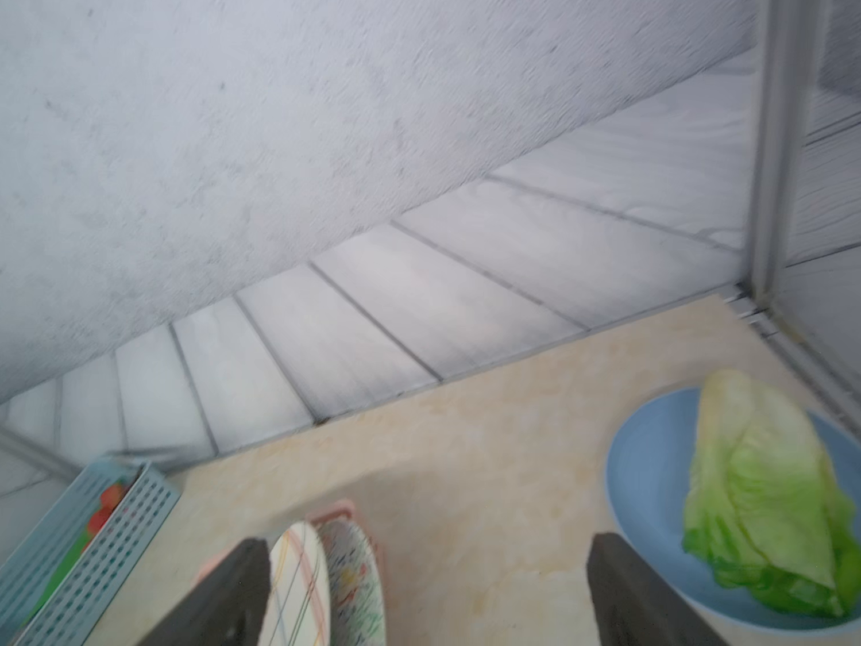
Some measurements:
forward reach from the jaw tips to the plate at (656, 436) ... 21.8 cm
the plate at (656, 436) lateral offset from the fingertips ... 21.6 cm right
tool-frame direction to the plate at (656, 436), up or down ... down
